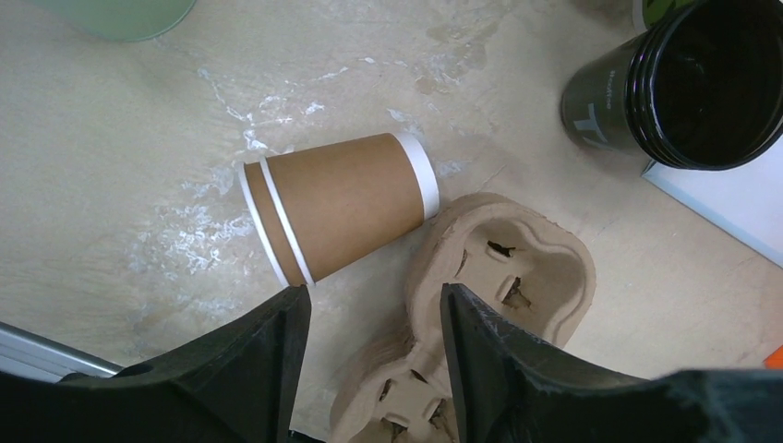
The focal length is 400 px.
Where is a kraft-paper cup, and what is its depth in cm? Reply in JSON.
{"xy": [341, 196], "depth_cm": 22.0}
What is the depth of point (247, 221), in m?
0.290
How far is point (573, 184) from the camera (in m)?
0.318
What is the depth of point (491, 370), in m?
0.085
